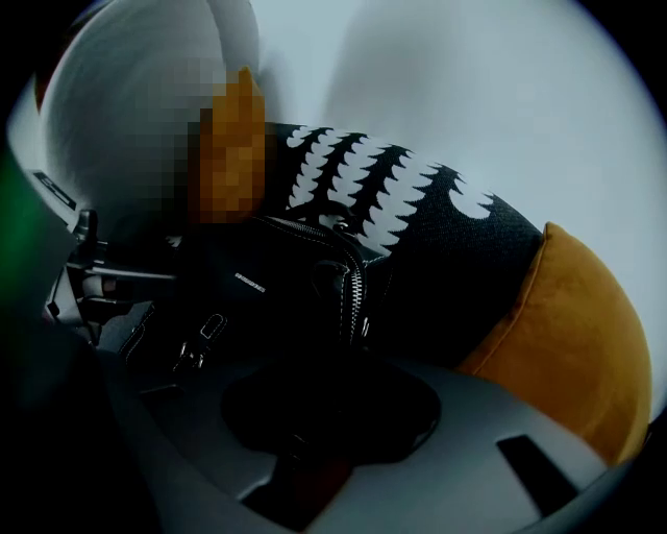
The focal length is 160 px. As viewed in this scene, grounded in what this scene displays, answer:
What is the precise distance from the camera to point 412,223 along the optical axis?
0.470 ft

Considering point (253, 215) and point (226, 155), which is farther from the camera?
point (253, 215)

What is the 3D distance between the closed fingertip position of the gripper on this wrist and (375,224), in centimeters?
12.6

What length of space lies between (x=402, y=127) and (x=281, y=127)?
21.8 cm

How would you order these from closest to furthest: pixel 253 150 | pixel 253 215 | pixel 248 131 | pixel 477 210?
pixel 477 210, pixel 248 131, pixel 253 150, pixel 253 215

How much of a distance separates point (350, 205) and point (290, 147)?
15.3 cm

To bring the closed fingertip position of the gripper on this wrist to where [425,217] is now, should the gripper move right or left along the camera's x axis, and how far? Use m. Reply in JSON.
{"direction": "right", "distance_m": 0.094}

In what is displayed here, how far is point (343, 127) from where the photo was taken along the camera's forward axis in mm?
199

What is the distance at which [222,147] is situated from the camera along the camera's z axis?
15.2 centimetres

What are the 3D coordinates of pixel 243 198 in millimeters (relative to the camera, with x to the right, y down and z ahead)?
(-143, -108, 214)

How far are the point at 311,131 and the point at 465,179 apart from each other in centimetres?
22.4

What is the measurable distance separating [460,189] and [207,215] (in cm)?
33.8

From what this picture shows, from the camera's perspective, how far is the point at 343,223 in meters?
0.184

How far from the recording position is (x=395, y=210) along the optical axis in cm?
15.0

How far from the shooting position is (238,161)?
17.5cm

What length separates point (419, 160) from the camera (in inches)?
5.58

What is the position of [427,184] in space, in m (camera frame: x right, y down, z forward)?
(0.092, -0.084, 0.133)

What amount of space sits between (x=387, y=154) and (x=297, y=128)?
17.6 cm

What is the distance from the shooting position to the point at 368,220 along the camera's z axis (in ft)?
0.550

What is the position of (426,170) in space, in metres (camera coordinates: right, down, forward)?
(0.095, -0.102, 0.135)

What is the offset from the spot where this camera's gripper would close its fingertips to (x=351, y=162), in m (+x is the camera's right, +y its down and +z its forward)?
(0.027, -0.180, 0.061)

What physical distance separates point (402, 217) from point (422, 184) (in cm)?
4.0

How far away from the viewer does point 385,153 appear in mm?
152

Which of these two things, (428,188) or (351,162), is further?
(351,162)

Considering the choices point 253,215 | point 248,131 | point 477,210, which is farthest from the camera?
point 253,215

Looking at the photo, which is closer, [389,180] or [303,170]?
[389,180]
